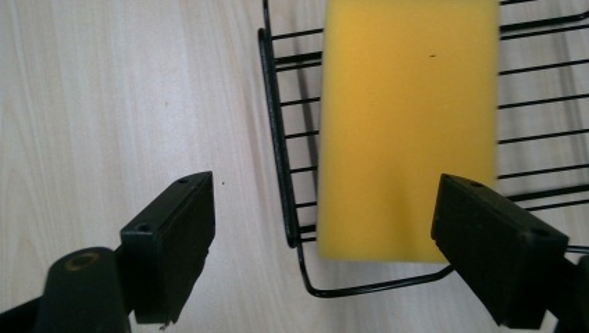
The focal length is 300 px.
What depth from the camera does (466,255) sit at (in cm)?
8.1

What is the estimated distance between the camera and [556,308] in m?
0.062

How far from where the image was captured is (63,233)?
0.189m

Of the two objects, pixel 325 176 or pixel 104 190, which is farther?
pixel 104 190

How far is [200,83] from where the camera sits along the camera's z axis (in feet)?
0.624

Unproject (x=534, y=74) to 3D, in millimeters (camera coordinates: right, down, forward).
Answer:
(149, -57, 185)

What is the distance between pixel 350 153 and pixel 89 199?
16.9cm

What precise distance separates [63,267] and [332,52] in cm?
10.8

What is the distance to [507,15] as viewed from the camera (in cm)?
18.6

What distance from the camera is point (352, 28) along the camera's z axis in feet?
0.389

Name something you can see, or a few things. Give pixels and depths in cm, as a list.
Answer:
- yellow sponge (409,131): 11.7 cm

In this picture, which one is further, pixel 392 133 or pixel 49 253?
pixel 49 253

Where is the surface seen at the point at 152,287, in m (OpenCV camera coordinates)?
(-0.031, 0.027, 0.066)

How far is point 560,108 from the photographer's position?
184 millimetres

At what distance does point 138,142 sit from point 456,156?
0.177 metres

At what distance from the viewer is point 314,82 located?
188 millimetres

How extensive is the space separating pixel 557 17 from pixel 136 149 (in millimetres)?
275

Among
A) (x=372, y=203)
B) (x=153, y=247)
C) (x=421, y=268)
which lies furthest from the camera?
(x=421, y=268)
